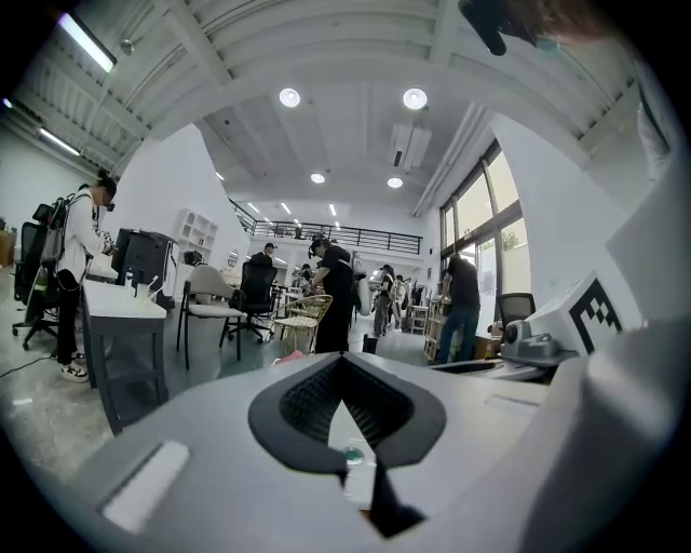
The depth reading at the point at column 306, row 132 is 14.2 feet.
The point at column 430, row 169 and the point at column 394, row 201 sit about 6.4 feet from each other.
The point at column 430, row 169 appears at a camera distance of 14.8 feet.
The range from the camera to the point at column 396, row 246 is 20.3 feet.
